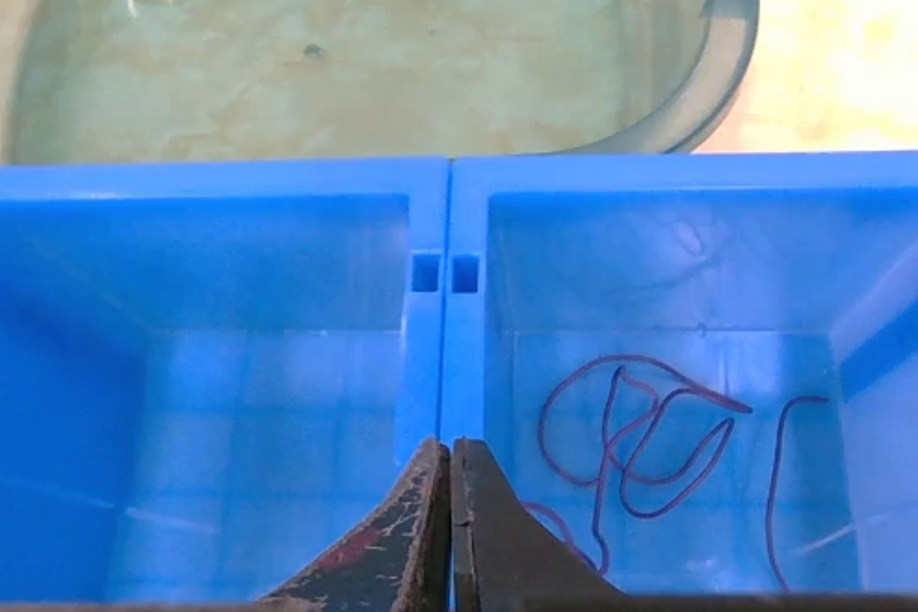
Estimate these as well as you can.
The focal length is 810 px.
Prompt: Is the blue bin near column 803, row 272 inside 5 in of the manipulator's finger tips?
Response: No.

